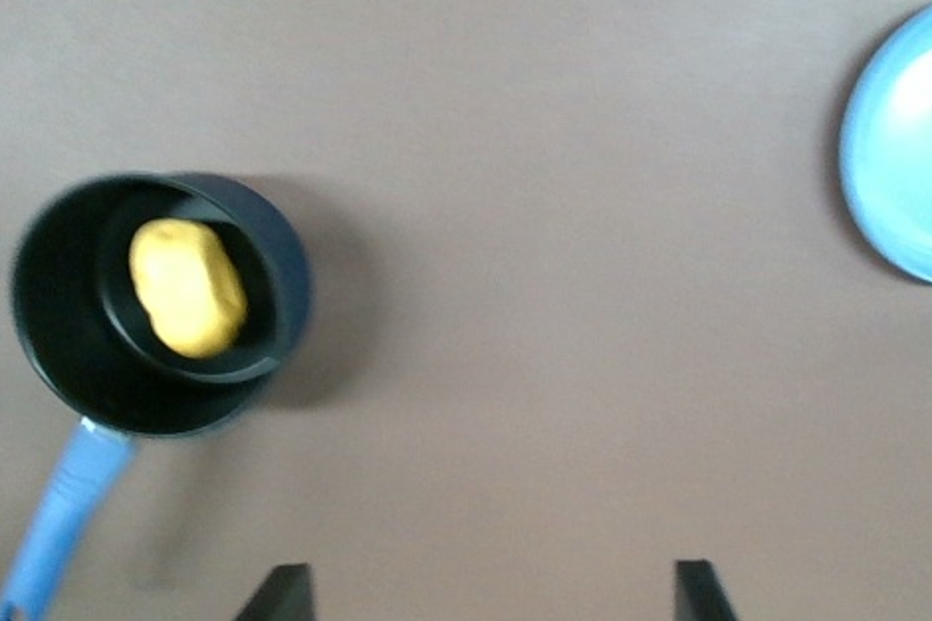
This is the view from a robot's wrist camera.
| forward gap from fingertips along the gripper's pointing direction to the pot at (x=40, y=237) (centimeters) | 31 |
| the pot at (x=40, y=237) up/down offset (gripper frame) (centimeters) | up by 7 |
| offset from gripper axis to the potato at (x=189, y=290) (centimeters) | left by 22, up by 3 |
